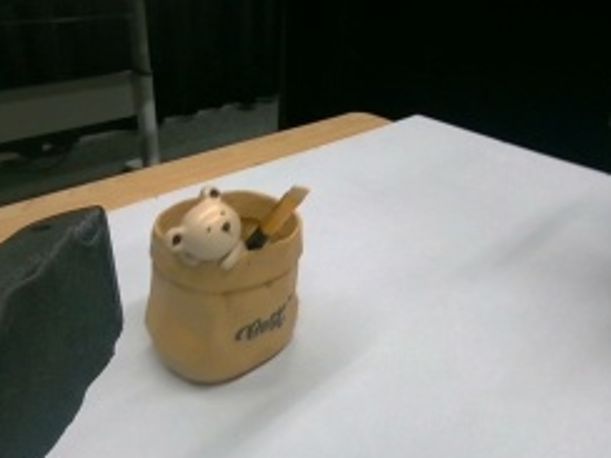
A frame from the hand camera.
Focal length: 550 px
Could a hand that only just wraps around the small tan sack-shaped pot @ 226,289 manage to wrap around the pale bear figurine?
yes
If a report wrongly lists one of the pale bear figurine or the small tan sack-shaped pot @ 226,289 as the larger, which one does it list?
the pale bear figurine
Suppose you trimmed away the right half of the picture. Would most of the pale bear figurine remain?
yes
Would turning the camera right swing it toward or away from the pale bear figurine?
away from
